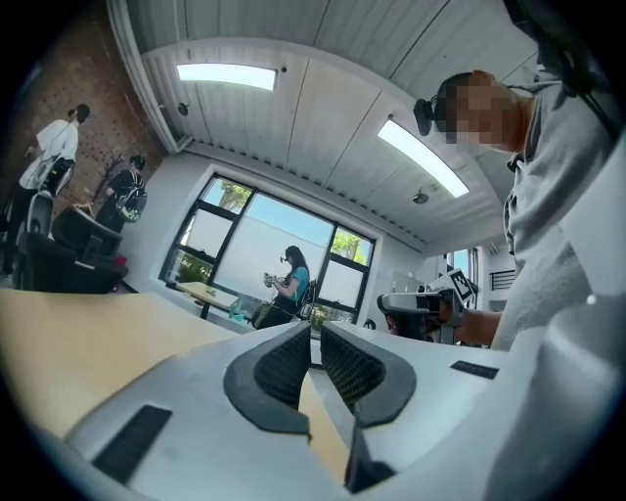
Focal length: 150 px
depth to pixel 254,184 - 2.44 m
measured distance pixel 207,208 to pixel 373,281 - 3.25 m
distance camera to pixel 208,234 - 2.23 m
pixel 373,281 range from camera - 2.57 m
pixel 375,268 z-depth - 2.66 m
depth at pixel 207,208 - 2.23 m
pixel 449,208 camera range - 1.80 m
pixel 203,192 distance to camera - 2.24 m
